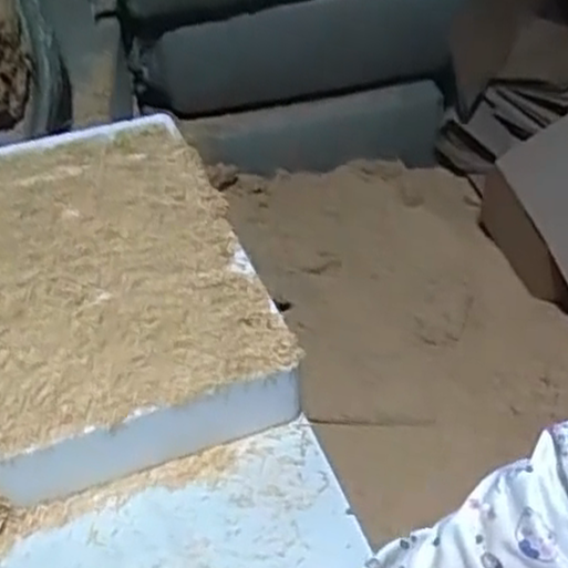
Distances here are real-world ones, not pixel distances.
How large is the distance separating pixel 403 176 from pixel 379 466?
2.577 ft

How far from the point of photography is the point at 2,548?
59.6 centimetres

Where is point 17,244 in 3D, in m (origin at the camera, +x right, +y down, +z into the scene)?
(-0.230, -0.034, 0.734)

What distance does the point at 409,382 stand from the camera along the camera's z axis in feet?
5.426

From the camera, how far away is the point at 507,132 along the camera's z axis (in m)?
2.057

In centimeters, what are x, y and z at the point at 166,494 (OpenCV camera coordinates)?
(-8.8, 15.8, 62.4)

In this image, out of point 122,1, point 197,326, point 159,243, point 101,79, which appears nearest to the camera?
point 197,326

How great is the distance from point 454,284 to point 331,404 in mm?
403

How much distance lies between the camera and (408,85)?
204.6 cm

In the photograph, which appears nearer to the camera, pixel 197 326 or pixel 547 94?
pixel 197 326

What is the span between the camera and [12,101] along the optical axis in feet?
4.859

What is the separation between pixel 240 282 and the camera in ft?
2.302

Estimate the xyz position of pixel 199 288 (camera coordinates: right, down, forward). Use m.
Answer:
(-0.069, 0.004, 0.693)

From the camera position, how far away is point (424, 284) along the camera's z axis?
1.807 m

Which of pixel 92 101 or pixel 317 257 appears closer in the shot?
pixel 92 101

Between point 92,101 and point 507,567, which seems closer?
point 507,567

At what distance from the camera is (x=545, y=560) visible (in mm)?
346

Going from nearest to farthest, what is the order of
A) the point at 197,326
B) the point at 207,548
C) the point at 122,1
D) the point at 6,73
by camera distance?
the point at 207,548 < the point at 197,326 < the point at 6,73 < the point at 122,1

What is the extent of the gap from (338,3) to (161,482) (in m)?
1.445

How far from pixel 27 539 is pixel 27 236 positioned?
0.271m

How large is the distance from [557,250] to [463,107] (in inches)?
20.35

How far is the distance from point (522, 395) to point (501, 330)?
14.0 cm

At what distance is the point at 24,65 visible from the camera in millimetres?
1440
